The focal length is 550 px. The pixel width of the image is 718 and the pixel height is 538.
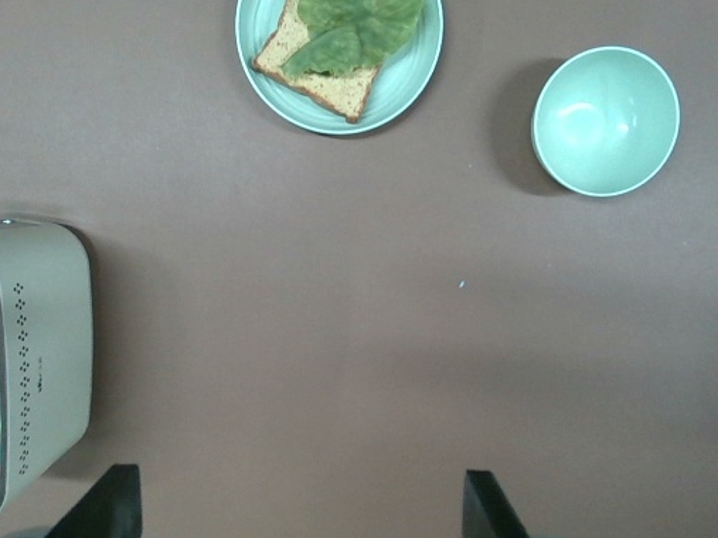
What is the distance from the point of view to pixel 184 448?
23.59 inches

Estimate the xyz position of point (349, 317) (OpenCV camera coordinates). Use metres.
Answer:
(-0.011, 0.053, 0.587)

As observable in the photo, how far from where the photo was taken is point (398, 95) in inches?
21.82

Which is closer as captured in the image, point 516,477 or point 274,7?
point 274,7

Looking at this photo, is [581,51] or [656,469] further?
[656,469]

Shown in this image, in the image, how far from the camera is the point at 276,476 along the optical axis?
23.81 inches

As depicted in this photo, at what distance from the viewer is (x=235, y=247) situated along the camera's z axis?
1.890 feet

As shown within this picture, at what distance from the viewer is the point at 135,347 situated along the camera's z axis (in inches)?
23.04

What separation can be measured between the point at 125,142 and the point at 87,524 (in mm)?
517

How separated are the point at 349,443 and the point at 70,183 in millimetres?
409

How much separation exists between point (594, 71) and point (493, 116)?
0.098 metres

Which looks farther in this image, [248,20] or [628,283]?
[628,283]

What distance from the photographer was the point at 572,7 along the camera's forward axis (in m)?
0.558

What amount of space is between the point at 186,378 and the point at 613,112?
1.703ft

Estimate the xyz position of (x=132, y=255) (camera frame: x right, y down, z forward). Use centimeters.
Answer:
(-24.1, -1.4, 57.4)

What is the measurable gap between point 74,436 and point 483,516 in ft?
1.795

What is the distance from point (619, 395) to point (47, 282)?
59.1 cm

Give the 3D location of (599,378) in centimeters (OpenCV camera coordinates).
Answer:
(26.1, 12.0, 60.0)

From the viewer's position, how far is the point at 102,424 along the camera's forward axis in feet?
1.947

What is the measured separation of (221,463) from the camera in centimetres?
60.2

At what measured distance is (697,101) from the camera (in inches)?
22.47
